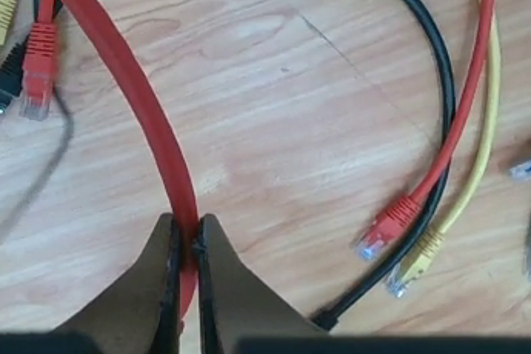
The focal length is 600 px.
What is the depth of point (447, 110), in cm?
30.9
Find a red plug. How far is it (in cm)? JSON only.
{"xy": [40, 51], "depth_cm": 26.3}
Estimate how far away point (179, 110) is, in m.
0.300
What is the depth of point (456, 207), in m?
0.326
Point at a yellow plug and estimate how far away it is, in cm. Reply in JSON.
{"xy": [416, 262], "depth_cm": 32.9}
